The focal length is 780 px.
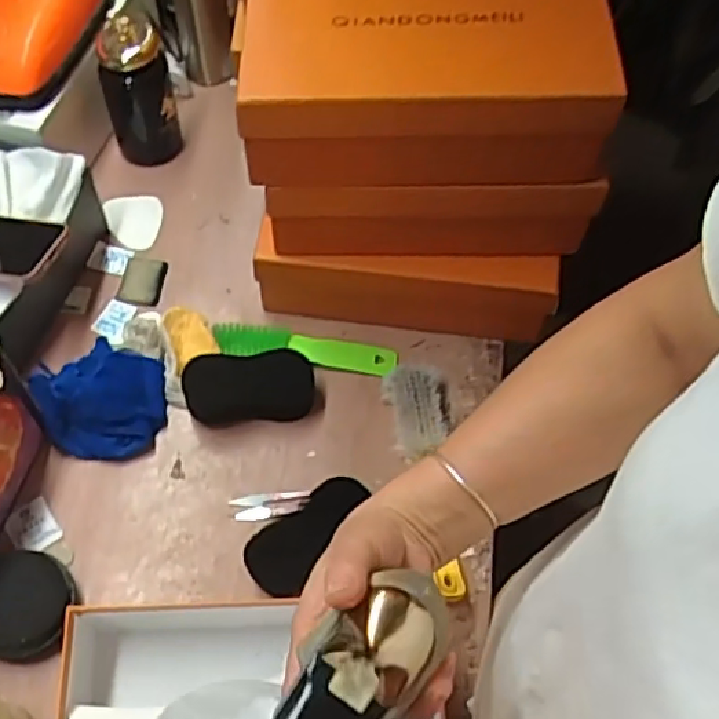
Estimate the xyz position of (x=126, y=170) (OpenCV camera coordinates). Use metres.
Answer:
(-0.285, -0.227, 0.941)

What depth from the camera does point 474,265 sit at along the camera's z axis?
76.9 centimetres

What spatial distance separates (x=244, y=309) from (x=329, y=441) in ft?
0.620

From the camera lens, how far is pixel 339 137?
2.071ft

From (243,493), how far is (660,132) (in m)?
0.721

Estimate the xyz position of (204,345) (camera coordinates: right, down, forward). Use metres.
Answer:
(-0.159, -0.013, 0.779)

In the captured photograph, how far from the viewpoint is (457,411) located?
0.772 m

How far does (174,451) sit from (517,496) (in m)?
0.397

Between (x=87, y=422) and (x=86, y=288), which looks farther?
(x=86, y=288)

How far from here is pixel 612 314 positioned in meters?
0.470

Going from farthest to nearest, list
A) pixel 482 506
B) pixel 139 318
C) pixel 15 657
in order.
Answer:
pixel 139 318 → pixel 15 657 → pixel 482 506

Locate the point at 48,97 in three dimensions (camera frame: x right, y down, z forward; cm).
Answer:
(-33.4, -27.8, 82.9)

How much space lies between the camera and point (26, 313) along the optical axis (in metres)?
0.822

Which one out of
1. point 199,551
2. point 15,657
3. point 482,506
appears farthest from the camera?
point 199,551

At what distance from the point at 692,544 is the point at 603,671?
79 millimetres

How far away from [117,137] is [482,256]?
46.7 cm

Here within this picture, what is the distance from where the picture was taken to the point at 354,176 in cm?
67.2

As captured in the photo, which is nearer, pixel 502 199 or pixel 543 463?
pixel 543 463

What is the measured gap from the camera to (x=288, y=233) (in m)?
0.732

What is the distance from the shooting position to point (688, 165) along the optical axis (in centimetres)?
109.8

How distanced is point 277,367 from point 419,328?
0.156 metres

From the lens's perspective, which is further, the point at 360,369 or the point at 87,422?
the point at 360,369

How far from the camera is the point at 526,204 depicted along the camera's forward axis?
0.711 metres
